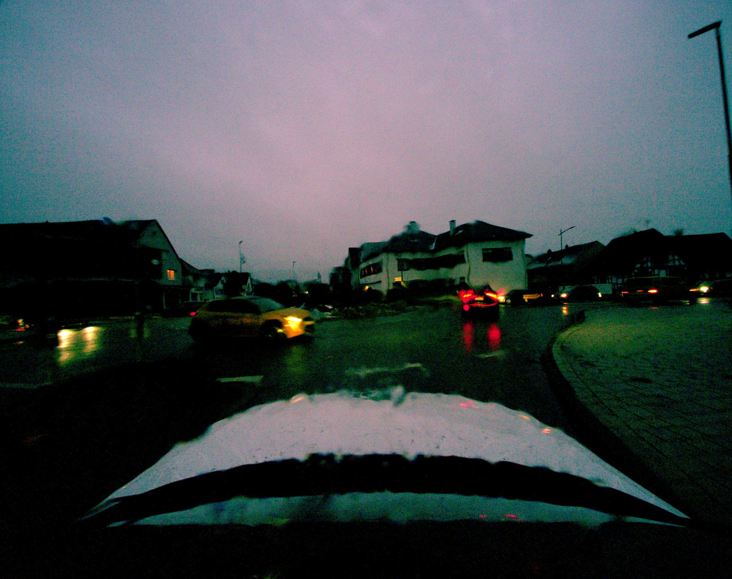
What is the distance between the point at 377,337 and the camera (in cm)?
834

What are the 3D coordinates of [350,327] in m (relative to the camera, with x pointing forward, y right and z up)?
(10.81, -0.84, -1.56)

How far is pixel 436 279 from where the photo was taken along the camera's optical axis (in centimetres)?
3745

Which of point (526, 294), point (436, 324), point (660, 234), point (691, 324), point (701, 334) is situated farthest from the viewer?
point (660, 234)

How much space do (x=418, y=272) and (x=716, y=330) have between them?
33.4 meters

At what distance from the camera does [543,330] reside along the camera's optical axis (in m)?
8.53

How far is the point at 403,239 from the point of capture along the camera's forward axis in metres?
42.6

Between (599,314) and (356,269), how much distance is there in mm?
47946

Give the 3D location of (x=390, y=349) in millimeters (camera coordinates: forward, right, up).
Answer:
(6829, 488, -1509)

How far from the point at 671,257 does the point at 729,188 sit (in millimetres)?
40819

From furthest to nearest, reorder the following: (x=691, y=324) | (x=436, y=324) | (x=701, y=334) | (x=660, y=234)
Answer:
1. (x=660, y=234)
2. (x=436, y=324)
3. (x=691, y=324)
4. (x=701, y=334)

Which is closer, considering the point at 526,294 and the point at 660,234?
the point at 526,294

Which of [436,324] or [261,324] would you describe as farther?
[436,324]

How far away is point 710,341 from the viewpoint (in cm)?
553

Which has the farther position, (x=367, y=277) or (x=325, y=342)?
(x=367, y=277)

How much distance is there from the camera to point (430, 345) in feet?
23.4

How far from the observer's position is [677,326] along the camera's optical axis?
23.0ft

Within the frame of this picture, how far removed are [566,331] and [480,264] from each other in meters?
26.8

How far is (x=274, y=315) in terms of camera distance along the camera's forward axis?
27.5 feet

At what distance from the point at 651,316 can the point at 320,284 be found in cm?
1661

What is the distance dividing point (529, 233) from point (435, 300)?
45.1 ft

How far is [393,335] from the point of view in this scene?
8.70m

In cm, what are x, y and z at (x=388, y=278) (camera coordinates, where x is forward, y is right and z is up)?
(3849, 246, 138)
